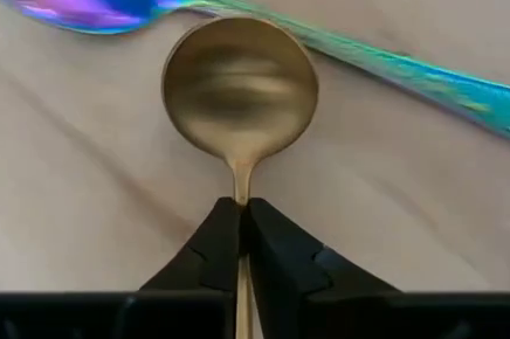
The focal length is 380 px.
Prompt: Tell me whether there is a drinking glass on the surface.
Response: No, there is no drinking glass in view.

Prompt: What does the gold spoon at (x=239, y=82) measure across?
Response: About 3.8 centimetres

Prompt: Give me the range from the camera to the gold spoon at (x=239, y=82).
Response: About 10.2 centimetres

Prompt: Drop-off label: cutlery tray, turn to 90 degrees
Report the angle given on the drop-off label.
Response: The label gives an angle of 90 degrees.

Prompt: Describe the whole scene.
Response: A matte gold spoon with a round bowl lies on a pale, brown-veined surface, with its handle between two black gripper fingers. Behind it, a shiny iridescent utensil in purple, blue and green runs across the top of the view.

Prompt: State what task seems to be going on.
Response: Picking up or placing a spoon.

